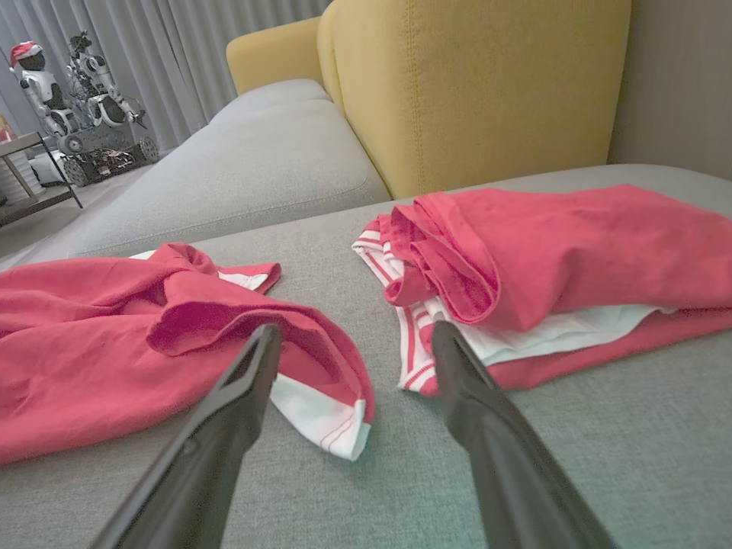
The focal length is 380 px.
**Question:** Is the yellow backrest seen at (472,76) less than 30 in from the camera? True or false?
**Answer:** true

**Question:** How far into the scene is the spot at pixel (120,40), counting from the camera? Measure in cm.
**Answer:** 302 cm

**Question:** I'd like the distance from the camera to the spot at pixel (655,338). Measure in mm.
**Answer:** 182 mm

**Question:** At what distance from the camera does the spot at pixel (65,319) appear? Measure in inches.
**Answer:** 9 in

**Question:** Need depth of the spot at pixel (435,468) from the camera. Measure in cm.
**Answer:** 15 cm

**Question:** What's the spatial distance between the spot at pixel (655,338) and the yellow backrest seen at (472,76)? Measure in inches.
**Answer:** 16 in

